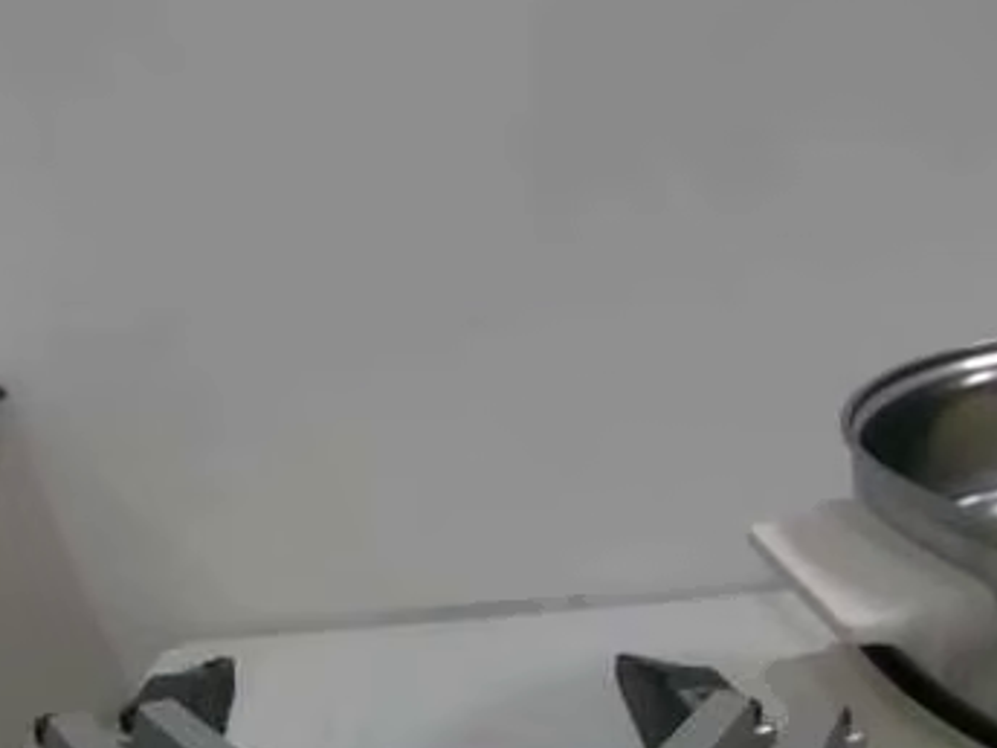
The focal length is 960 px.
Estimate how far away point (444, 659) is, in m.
0.666
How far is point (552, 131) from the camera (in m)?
0.627
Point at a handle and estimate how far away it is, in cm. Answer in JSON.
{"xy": [882, 589], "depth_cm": 29.1}
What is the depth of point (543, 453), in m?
0.691
